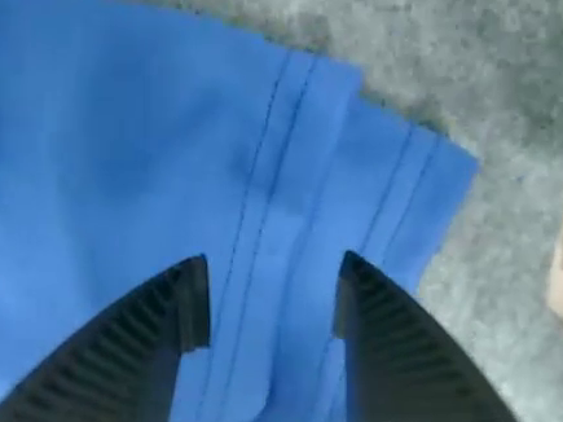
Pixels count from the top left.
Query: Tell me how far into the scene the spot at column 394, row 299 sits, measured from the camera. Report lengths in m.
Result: 0.109 m from the camera.
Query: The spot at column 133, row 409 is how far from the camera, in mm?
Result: Somewhere near 91 mm.
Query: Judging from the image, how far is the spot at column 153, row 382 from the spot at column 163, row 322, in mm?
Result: I'd say 13 mm.
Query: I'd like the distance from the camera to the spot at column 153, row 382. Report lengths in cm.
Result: It's roughly 10.1 cm from the lens.
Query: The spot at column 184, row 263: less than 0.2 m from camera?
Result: Yes.
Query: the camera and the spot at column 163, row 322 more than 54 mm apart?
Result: Yes.
